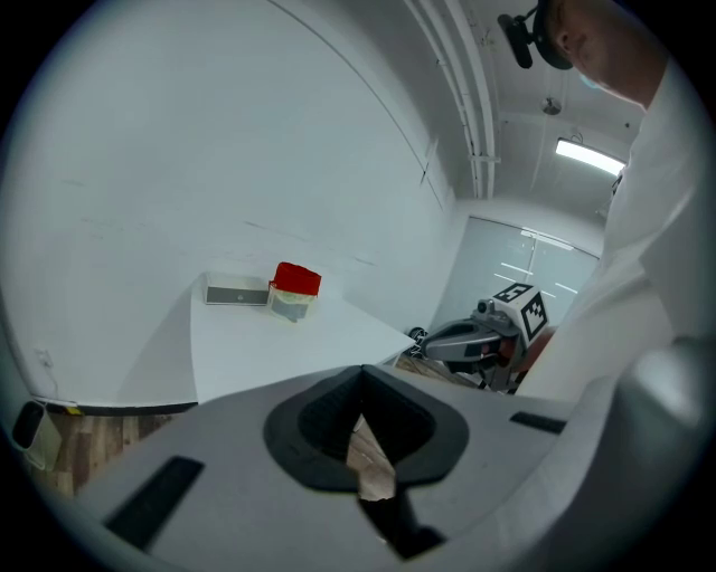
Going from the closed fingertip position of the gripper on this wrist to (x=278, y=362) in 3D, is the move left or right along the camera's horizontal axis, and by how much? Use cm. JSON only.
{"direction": "left", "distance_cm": 22.2}

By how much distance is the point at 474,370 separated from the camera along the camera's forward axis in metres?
0.20

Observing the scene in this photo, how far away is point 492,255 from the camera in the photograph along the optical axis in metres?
2.15

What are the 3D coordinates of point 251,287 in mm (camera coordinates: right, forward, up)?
(-435, 595, -11)

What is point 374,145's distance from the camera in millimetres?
930

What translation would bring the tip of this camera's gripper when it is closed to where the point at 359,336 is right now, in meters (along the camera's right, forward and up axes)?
(-0.017, 0.596, -0.171)

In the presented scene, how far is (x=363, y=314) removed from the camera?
1.03m

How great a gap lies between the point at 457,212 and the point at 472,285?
1224mm

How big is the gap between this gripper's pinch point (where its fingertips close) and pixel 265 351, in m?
0.41

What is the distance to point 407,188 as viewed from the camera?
1339 mm

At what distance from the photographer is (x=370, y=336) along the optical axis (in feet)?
2.45

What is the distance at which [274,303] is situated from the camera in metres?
0.59

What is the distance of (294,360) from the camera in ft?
1.37

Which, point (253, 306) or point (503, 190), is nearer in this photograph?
point (253, 306)

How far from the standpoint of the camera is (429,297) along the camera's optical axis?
8.359 ft

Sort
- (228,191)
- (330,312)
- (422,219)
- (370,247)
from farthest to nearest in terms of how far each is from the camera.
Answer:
(422,219), (370,247), (330,312), (228,191)

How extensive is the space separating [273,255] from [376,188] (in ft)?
2.69

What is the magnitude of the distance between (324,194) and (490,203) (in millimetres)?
2737

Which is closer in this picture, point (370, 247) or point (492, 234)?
point (370, 247)

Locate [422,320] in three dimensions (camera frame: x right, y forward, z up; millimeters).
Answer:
(967, 2578, -563)

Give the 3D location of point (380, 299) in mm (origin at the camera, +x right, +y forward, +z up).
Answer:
(179, 1559, -140)

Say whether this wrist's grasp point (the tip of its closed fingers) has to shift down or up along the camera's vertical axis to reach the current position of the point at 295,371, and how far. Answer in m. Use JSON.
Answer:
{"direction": "down", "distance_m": 0.164}

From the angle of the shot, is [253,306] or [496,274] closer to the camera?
[253,306]

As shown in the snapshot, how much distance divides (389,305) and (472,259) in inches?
65.35

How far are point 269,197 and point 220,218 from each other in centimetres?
22.1

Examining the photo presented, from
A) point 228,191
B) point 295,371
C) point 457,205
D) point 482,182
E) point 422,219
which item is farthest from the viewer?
point 457,205

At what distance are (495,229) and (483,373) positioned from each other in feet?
9.40
